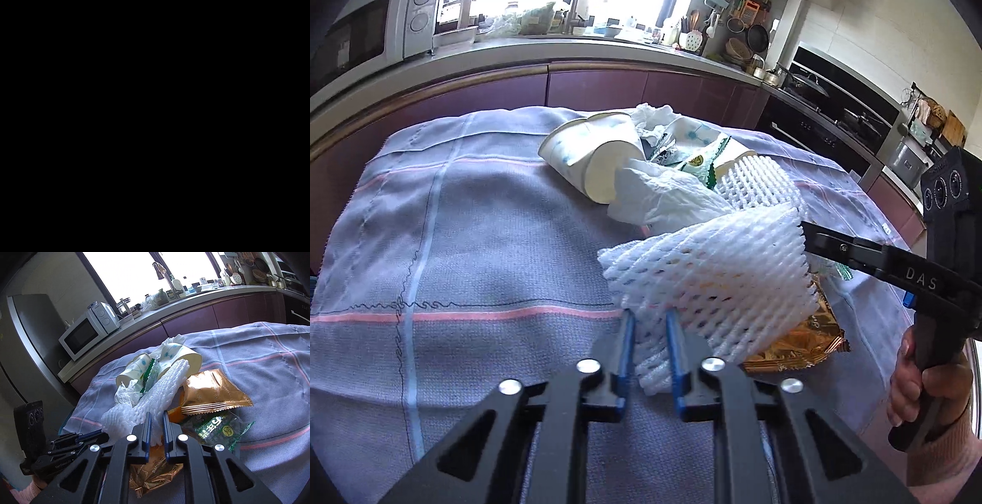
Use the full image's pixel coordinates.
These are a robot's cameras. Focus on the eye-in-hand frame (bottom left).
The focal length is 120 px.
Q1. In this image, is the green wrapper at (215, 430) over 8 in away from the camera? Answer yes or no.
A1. No.

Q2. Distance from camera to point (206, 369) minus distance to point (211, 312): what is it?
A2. -14.1 in.

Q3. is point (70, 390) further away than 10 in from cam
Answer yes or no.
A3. Yes.

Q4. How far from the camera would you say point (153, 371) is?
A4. 7.9 in.

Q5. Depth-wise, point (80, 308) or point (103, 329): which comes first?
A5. Point (103, 329).

